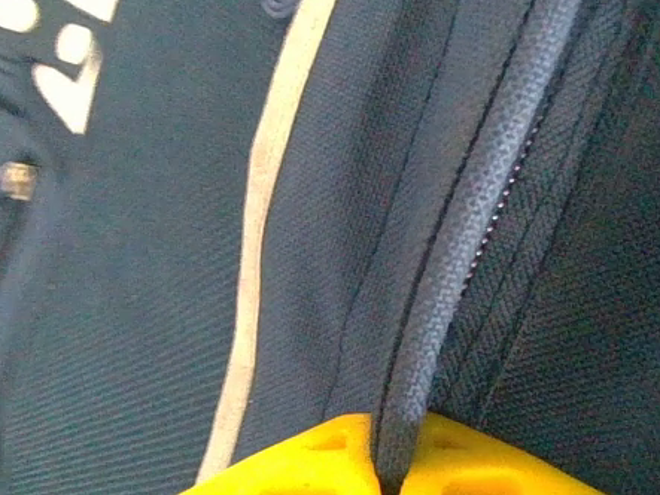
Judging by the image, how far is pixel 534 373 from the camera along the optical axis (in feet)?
0.29

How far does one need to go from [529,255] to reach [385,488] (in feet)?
0.12

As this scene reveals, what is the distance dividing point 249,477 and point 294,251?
0.06m

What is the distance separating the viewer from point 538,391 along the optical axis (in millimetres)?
89

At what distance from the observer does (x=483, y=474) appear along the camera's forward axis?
70 mm

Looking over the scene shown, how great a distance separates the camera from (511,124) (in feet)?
0.22

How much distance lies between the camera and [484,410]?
0.285 feet

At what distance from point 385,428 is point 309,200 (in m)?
0.06

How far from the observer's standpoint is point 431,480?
0.228ft

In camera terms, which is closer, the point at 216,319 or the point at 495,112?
the point at 495,112

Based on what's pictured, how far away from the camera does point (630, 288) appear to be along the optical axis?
0.09 meters

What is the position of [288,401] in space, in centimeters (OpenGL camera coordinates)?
(-0.8, -3.1, -12.1)

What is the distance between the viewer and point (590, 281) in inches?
3.46

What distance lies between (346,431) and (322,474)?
0.040 feet

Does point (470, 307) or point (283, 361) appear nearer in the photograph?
point (470, 307)

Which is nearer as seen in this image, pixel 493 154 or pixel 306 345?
pixel 493 154

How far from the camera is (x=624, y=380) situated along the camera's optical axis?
88mm

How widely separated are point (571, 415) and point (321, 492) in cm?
4.2

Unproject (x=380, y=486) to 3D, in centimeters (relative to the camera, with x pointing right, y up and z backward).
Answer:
(0.6, -2.8, -6.9)

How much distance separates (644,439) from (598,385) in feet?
0.04

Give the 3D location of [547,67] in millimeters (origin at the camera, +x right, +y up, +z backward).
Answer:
(25, 21, -66)
